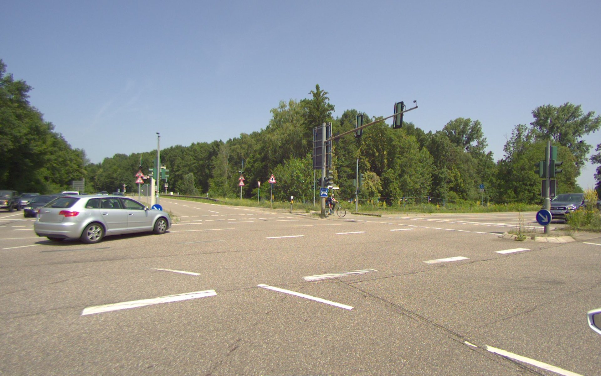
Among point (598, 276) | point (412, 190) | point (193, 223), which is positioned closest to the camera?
point (598, 276)

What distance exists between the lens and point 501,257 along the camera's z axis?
731 cm

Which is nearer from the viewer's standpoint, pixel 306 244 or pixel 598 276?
pixel 598 276

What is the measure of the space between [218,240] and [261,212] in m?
13.9

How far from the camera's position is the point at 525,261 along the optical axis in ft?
22.8

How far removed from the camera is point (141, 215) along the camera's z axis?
10.7m

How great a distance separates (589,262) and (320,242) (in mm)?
6447

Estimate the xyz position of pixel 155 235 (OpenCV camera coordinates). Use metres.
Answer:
(-5.11, 1.50, 10.65)

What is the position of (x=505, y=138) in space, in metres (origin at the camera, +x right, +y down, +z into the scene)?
(41.50, -10.08, 63.17)

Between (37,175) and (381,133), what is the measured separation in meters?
74.3

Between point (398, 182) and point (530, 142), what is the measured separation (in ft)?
86.9

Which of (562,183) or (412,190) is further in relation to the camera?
(562,183)

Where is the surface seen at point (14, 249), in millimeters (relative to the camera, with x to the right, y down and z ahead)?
(-7084, 1394, 7575)

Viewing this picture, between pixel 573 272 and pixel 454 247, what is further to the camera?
pixel 454 247

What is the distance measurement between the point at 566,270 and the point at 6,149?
58544mm

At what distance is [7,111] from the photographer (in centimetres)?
3688

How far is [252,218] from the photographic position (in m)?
18.2

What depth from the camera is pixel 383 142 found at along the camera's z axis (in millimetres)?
68112

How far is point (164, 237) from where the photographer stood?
401 inches

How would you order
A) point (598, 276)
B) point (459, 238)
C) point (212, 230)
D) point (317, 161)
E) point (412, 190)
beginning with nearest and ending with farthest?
point (598, 276) → point (459, 238) → point (212, 230) → point (317, 161) → point (412, 190)

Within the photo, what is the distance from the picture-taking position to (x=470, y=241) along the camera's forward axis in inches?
379

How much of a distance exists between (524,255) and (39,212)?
40.5 feet

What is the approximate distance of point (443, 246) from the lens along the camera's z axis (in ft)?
29.1
